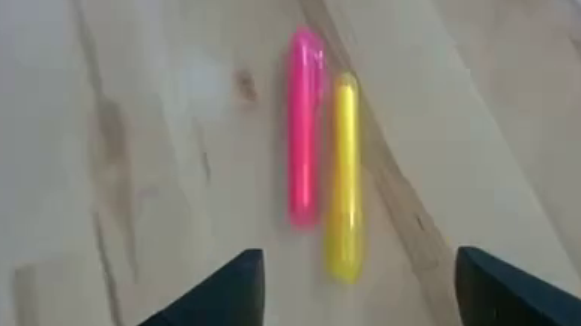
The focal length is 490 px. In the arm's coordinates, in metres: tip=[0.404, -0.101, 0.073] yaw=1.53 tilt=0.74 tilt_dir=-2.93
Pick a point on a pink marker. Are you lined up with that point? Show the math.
Pink marker: pixel (303, 120)
Spot straight below the gripper: (398, 312)
Error right in the image ≈ -0.036 m
Error up in the image ≈ 0.080 m
Image right, in the arm's axes = (cos(yaw), sin(yaw)) = (cos(1.53), sin(1.53)) = (0.041, 0.999)
Image up, in the arm's axes = (-sin(yaw), cos(yaw)) = (-0.999, 0.041)
Move = error right × image right + error up × image up = -0.036 × (0.041, 0.999) + 0.080 × (-0.999, 0.041) = (-0.081, -0.033) m
Target = tip + move = (0.404, -0.101) + (-0.081, -0.033) = (0.323, -0.134) m
Length of the move = √((-0.081)² + (-0.033)²) = 0.087 m
Lined up (within 0.02 m)? 0.087 ≥ 0.02, so no
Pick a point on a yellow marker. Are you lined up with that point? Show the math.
Yellow marker: pixel (345, 171)
Spot straight below the gripper: (398, 312)
Error right in the image ≈ -0.018 m
Error up in the image ≈ 0.056 m
Image right, in the arm's axes = (cos(yaw), sin(yaw)) = (cos(1.53), sin(1.53)) = (0.041, 0.999)
Image up, in the arm's axes = (-sin(yaw), cos(yaw)) = (-0.999, 0.041)
Move = error right × image right + error up × image up = -0.018 × (0.041, 0.999) + 0.056 × (-0.999, 0.041) = (-0.057, -0.016) m
Target = tip + move = (0.404, -0.101) + (-0.057, -0.016) = (0.347, -0.117) m
Length of the move = √((-0.057)² + (-0.016)²) = 0.059 m
Lined up (within 0.02 m)? 0.059 ≥ 0.02, so no
